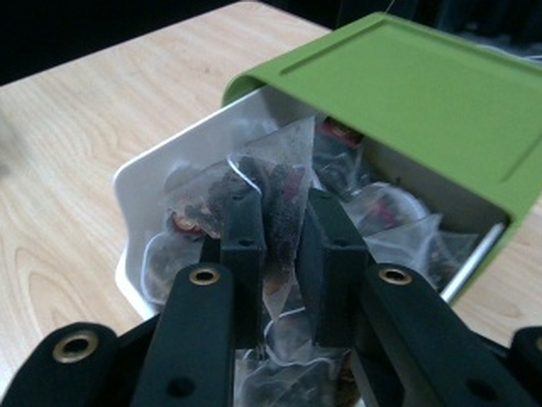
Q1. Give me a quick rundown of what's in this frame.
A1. A black gripper is reaching into an open white container with a green lid and has a see-through mesh sachet of dark dried bits between its fingers. More clear sachets are in the container, which sits on a light wood-grain surface.

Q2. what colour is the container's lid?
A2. The lid is green.

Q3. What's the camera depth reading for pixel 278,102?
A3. The depth of pixel 278,102 is 216 millimeters.

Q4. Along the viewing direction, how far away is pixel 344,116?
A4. Relative to the camera, pixel 344,116 sits at a depth of 172 millimeters.

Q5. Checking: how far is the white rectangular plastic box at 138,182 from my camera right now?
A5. Seen from the camera, the white rectangular plastic box at 138,182 lies at a depth of 176 millimeters.

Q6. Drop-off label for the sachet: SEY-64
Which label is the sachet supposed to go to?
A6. The sachet should go to SEY-64.

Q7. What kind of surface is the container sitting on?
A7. It's on a light wood-grain tabletop.

